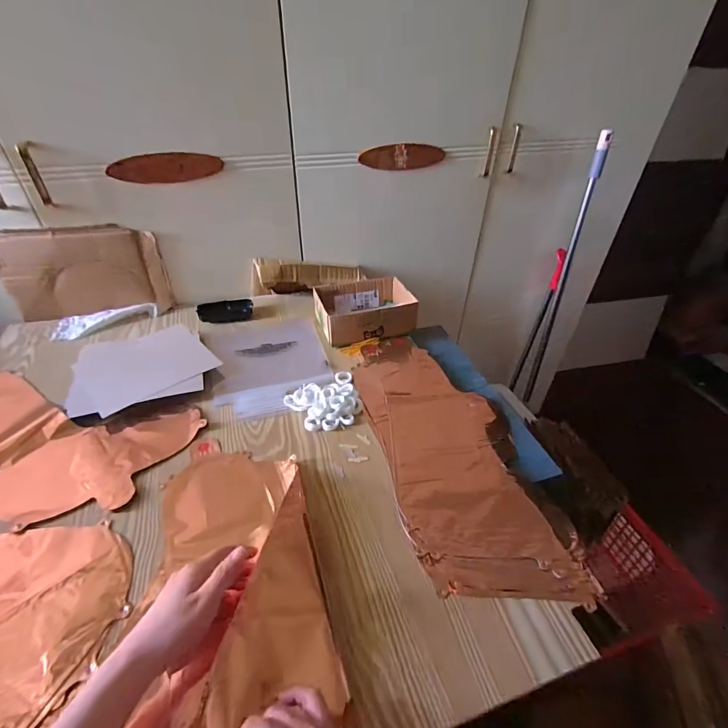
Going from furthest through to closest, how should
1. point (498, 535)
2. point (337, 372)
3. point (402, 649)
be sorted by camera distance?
point (337, 372), point (498, 535), point (402, 649)

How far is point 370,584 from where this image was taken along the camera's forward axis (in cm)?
42.6

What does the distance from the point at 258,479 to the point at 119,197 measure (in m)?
0.59

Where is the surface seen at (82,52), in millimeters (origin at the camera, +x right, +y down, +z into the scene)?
(-448, -495, 619)

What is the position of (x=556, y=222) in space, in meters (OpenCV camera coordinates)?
(0.515, -0.377, 1.038)

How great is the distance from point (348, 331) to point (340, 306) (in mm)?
99

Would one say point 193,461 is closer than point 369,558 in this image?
No

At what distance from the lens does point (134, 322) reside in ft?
2.71

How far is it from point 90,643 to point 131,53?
83.5 centimetres

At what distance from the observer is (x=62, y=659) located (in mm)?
368

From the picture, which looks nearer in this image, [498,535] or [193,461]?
[498,535]

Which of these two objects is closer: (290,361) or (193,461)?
(193,461)

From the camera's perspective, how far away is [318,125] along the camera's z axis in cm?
76.7

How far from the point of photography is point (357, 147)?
80.9cm

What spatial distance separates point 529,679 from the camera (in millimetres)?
365

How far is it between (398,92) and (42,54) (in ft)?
1.94

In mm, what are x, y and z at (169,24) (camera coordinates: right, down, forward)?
(-316, -553, 633)

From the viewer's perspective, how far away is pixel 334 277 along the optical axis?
35.76 inches

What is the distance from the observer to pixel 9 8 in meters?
0.56

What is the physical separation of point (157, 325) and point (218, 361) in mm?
223

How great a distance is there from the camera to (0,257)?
28.39 inches

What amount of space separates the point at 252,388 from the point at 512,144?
0.79 metres

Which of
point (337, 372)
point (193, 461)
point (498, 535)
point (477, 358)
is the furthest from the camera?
point (477, 358)
